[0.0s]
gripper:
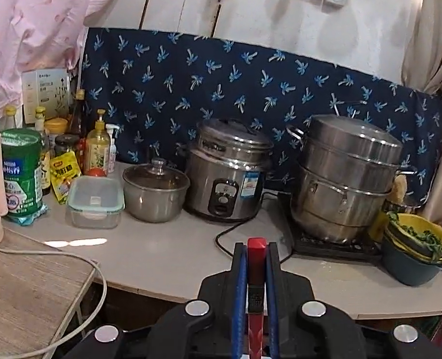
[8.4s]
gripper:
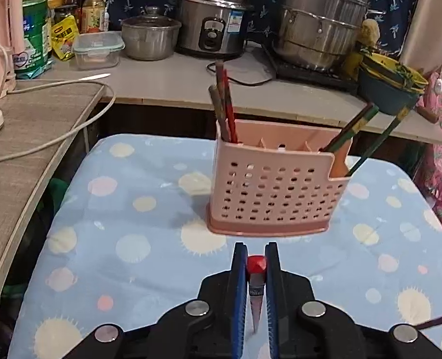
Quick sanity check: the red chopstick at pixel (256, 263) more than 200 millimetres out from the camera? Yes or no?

No.

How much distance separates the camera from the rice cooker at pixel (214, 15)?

Approximately 790 millimetres.

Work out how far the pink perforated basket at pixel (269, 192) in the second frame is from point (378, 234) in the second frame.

Approximately 222 millimetres.

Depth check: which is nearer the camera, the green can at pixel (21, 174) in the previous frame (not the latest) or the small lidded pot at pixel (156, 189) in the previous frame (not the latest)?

The green can.

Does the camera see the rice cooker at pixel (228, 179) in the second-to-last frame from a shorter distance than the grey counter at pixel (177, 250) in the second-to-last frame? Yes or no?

No.

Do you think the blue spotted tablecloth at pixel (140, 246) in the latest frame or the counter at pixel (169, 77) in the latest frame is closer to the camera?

The blue spotted tablecloth.

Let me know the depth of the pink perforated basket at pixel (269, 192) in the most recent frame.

Approximately 367 millimetres.

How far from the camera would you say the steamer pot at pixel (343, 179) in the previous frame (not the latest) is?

Approximately 695 millimetres.

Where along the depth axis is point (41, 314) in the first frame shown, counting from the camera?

Approximately 380 millimetres.

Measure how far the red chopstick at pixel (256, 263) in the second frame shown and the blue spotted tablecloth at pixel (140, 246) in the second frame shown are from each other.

Approximately 295 millimetres.

